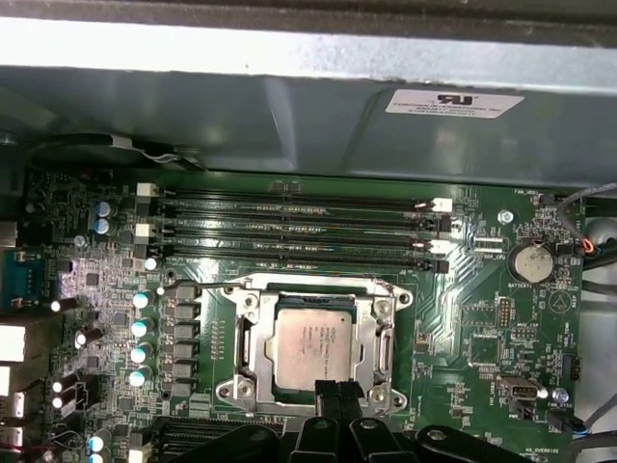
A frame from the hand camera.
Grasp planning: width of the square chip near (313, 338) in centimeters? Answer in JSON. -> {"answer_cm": 4}
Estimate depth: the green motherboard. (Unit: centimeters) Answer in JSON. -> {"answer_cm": 20}
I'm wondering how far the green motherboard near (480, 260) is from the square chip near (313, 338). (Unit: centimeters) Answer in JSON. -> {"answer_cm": 10}
